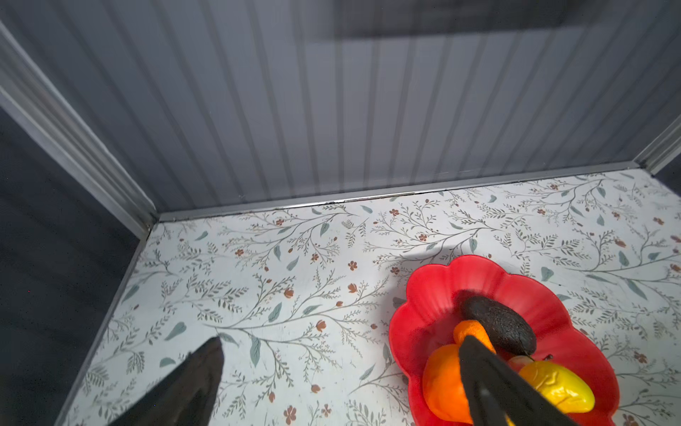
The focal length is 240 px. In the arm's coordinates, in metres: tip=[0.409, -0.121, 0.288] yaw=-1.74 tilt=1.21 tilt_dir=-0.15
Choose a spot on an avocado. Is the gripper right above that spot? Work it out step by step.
Avocado: pixel (509, 330)
Spot straight below the gripper: (345, 418)
Error right in the image ≈ 0.214 m
Error up in the image ≈ 0.077 m
Image right, in the arm's axes = (cos(yaw), sin(yaw)) = (cos(-1.74), sin(-1.74)) = (-0.168, -0.986)
Image up, in the arm's axes = (-sin(yaw), cos(yaw)) = (0.986, -0.168)
Move = error right * image right + error up * image up = 0.214 * (-0.168, -0.986) + 0.077 * (0.986, -0.168) = (0.040, -0.224) m
New position = tip + move = (0.409, -0.121) + (0.040, -0.224) = (0.449, -0.345) m
Length of the move = sqrt(0.040^2 + (-0.224)^2) = 0.228 m
Lined up (within 0.02 m)? 0.228 >= 0.02, so no
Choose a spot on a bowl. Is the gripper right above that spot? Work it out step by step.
Bowl: pixel (441, 286)
Spot straight below the gripper: (345, 418)
Error right in the image ≈ 0.149 m
Error up in the image ≈ 0.144 m
Image right, in the arm's axes = (cos(yaw), sin(yaw)) = (cos(-1.74), sin(-1.74)) = (-0.168, -0.986)
Image up, in the arm's axes = (-sin(yaw), cos(yaw)) = (0.986, -0.168)
Move = error right * image right + error up * image up = 0.149 * (-0.168, -0.986) + 0.144 * (0.986, -0.168) = (0.117, -0.171) m
New position = tip + move = (0.409, -0.121) + (0.117, -0.171) = (0.526, -0.292) m
Length of the move = sqrt(0.117^2 + (-0.171)^2) = 0.207 m
Lined up (within 0.02 m)? 0.207 >= 0.02, so no
